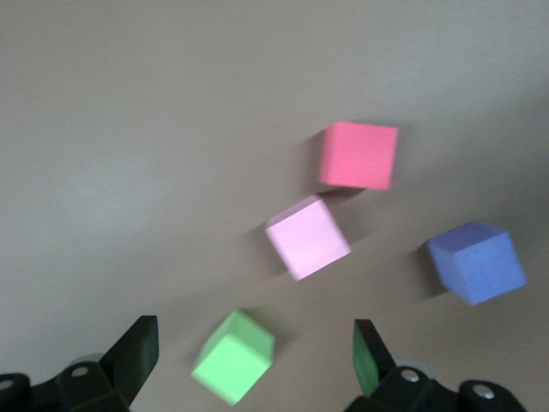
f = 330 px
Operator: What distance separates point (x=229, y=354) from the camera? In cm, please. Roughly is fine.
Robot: 35 cm.
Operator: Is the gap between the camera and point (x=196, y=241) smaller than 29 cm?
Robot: No.
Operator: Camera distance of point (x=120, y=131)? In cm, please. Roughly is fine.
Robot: 37 cm.
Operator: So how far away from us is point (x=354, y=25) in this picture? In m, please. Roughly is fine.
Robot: 0.35 m.
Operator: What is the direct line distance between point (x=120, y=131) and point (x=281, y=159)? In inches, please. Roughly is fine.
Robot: 7 in.
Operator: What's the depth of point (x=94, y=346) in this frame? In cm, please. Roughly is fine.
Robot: 41 cm.
